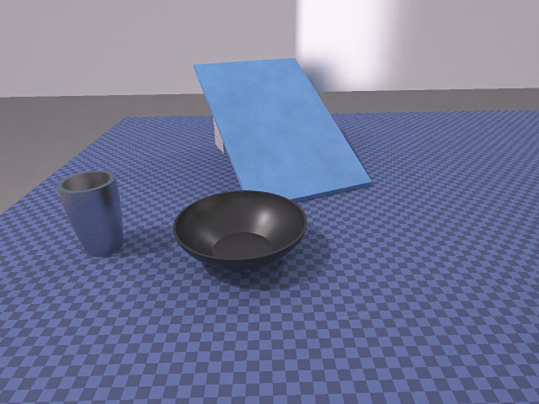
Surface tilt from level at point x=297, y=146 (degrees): 30
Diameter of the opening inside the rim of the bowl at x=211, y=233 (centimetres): 11.4
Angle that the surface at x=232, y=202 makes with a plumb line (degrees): 34
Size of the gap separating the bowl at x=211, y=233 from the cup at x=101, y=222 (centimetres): 5.2
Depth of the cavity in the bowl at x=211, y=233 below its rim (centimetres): 3.2
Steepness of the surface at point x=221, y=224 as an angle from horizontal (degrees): 38
